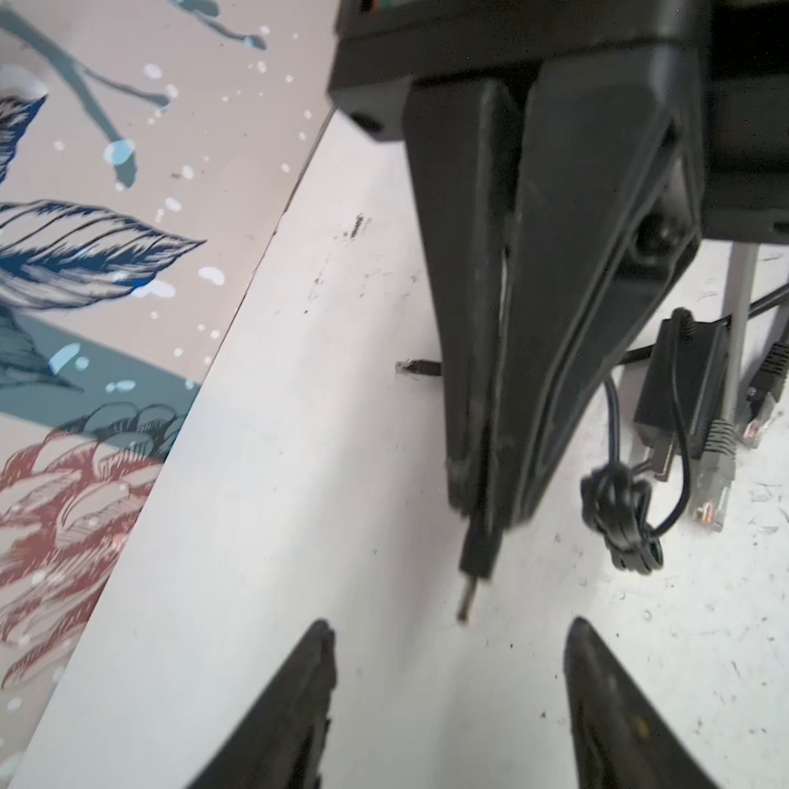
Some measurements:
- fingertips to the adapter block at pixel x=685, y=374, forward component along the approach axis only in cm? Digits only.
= 11.7
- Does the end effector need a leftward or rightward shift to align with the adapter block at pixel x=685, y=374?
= right
